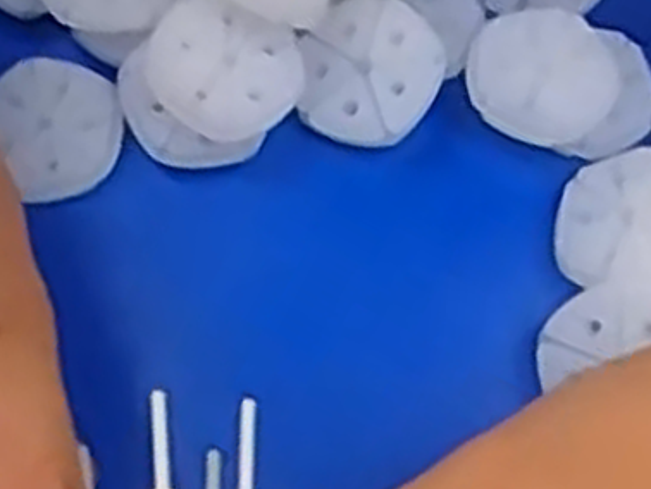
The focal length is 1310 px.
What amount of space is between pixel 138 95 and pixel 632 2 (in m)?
0.131

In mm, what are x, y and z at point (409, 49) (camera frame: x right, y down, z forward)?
(21, -49, 325)

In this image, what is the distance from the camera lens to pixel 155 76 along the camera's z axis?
1.049ft

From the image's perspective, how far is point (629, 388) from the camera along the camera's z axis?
229mm

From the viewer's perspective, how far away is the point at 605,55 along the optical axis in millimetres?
333

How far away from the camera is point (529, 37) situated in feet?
1.094

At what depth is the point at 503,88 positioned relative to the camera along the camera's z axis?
32.8 cm

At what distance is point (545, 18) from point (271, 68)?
0.238ft

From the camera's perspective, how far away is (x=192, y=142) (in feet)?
1.066

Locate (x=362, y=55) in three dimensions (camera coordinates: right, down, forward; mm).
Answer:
(9, -48, 328)

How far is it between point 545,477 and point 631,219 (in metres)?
0.114

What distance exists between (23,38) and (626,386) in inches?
7.46

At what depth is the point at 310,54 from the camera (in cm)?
33.1

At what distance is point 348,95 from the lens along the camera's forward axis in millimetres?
327

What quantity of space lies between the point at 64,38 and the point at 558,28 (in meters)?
0.130

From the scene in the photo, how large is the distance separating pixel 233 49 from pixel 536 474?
5.88 inches

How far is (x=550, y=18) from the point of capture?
0.335 meters

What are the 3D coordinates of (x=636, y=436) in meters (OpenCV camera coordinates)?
(0.052, 0.032, 0.219)
